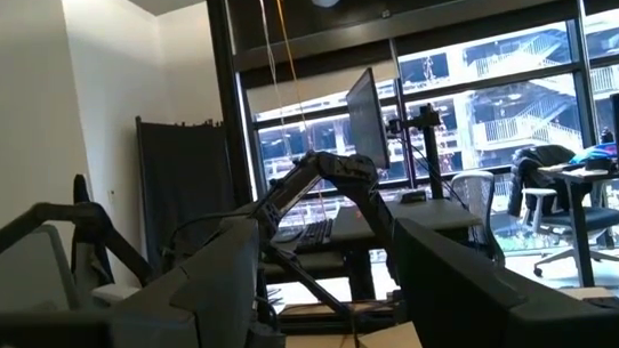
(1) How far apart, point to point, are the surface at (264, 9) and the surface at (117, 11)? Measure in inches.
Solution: around 58.1 in
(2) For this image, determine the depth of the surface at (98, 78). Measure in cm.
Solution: around 304.7 cm
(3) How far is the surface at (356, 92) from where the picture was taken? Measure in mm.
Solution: around 1456 mm
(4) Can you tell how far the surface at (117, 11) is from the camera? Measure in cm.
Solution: around 331.8 cm
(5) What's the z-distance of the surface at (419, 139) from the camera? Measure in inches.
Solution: around 64.9 in
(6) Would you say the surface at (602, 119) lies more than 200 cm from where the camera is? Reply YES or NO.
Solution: YES
